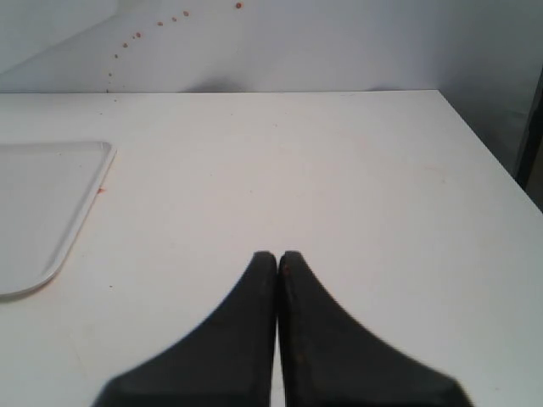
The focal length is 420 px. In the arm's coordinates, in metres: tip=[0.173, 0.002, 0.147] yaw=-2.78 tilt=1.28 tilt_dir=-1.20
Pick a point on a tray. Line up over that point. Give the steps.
Tray: pixel (50, 204)
Spot straight below the gripper: below the picture
Error right in the picture ≈ -0.249 m
Error up in the picture ≈ 0.289 m
Picture right, in the arm's axes = (cos(yaw), sin(yaw)) = (cos(-2.78), sin(-2.78)) = (-0.935, -0.354)
Picture up, in the arm's axes = (-sin(yaw), cos(yaw)) = (0.354, -0.935)
Move = error right · picture right + error up · picture up = -0.249 · (-0.935, -0.354) + 0.289 · (0.354, -0.935) = (0.335, -0.182) m
New position = tip + move = (0.173, 0.002) + (0.335, -0.182) = (0.508, -0.180) m
Length of the move = √(0.335² + (-0.182)²) = 0.381 m
Already lined up (within 0.02 m)? 0.381 ≥ 0.02, so no
